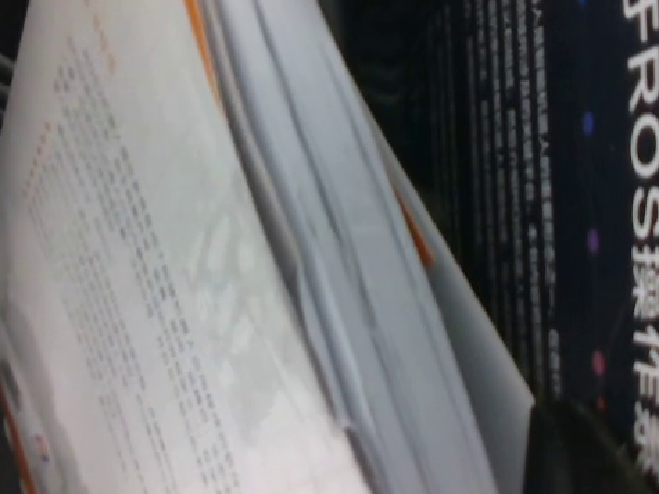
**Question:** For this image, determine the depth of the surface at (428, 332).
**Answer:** Close to 12.2 centimeters.

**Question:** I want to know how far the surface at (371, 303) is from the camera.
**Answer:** Looks like 12.2 centimeters.

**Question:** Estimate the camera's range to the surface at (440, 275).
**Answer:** Depth: 13.1 centimeters.

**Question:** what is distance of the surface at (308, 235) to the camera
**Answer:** It's 12.2 centimeters away.

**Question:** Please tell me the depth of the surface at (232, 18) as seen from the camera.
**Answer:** About 12.6 centimeters from the camera.

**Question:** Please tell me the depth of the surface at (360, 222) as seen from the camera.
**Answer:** Roughly 12.3 centimeters from the viewpoint.

